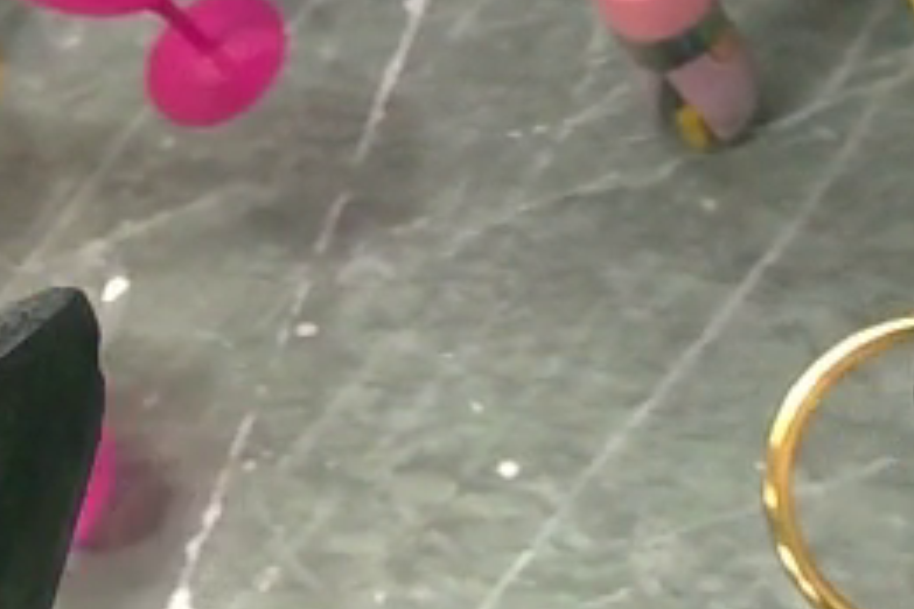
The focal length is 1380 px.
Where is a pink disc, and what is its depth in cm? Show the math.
Location: (204, 89)
Opposite edges: (181, 29), (260, 93)
Size in the image = √((260 - 181)² + (93 - 29)²) = 102 px
Actual size ≈ 4.7 cm
Depth = focal length · actual size / size in the image = 1380 · 4.7 / 102 = 63.6 cm
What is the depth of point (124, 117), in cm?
66.0
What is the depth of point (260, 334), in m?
0.59
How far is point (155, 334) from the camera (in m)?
0.60
